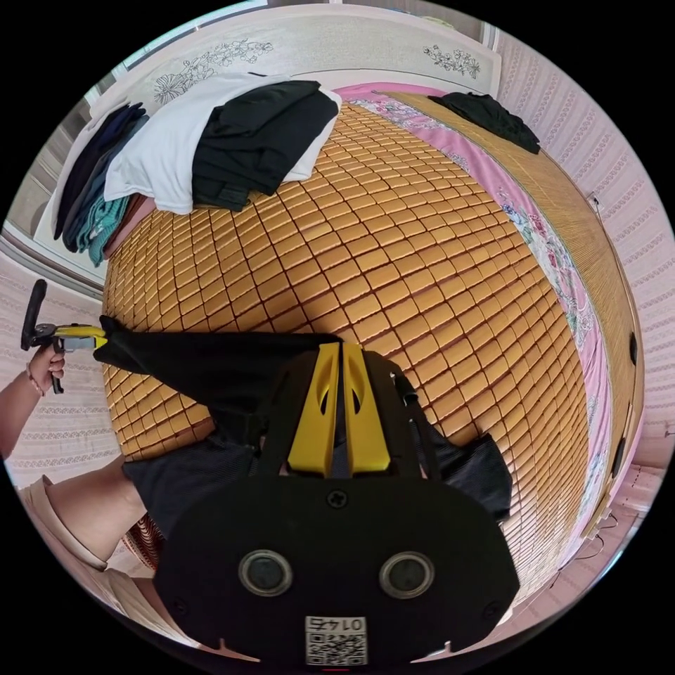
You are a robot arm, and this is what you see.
Input: Depth to point <508, 323>, please. Use m.
Output: It's about 0.20 m away.
Input: How far do you reckon point <245, 268> is from point <312, 307>? Use m.
Output: Estimated: 0.10 m.
Input: Would you say point <283, 326> sits under 0.13 m away from the camera? Yes or no?
Output: No.
Input: Report the depth value at point <467, 428>. Use m.
Output: Somewhere near 0.18 m.
Input: Please tell me the depth of point <312, 307> as seen from the camera. Use m.
Output: Approximately 0.21 m.
